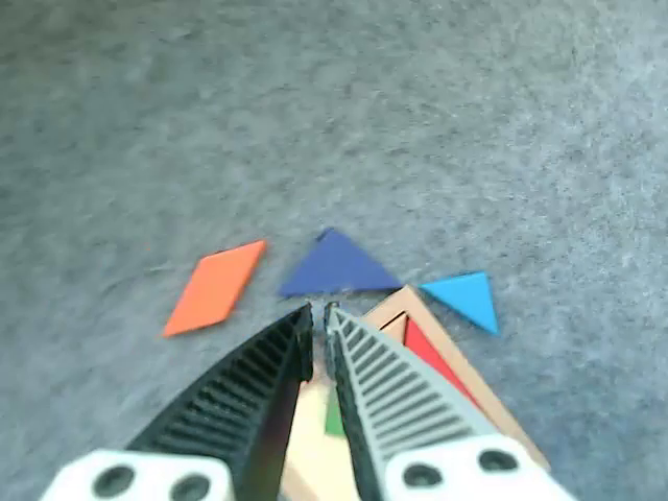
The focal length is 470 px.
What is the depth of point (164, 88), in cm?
25.3
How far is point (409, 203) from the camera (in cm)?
24.8
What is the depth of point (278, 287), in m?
0.253
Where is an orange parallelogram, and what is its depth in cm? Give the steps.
Pixel: (214, 287)
Opposite edges: (191, 276), (236, 300)
Apparent size = sqrt((236 - 191)^2 + (300 - 276)^2) = 51 px
Physical size: about 2.7 cm
Depth = focal length * physical size / apparent size = 470 * 2.7 / 51 = 24.9 cm
